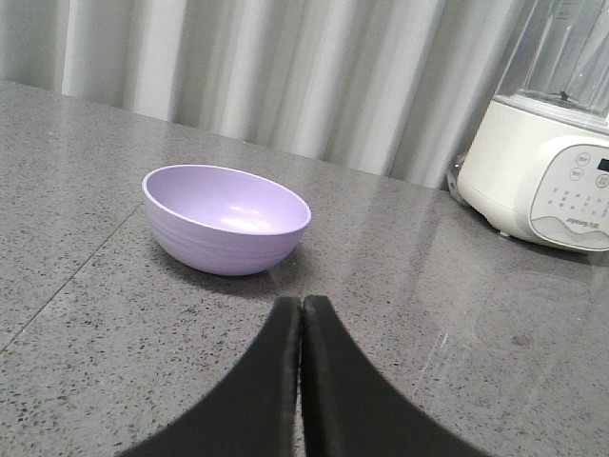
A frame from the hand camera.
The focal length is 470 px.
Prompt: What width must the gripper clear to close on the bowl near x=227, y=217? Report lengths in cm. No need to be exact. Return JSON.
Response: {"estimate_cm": 12}

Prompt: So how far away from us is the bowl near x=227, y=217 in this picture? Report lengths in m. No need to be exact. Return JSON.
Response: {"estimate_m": 0.44}

